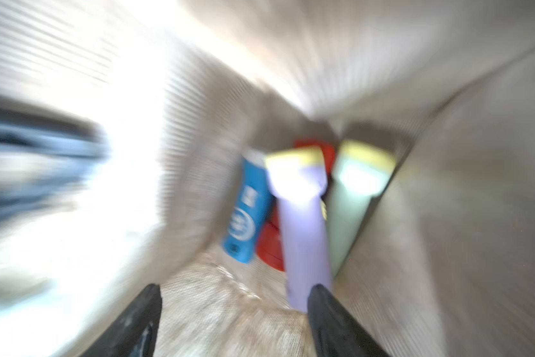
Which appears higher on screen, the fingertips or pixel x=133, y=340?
The fingertips
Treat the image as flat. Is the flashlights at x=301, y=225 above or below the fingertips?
Above
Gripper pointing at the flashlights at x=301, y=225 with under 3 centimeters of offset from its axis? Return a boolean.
False
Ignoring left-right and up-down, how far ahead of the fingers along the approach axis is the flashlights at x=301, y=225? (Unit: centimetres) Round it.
7 centimeters
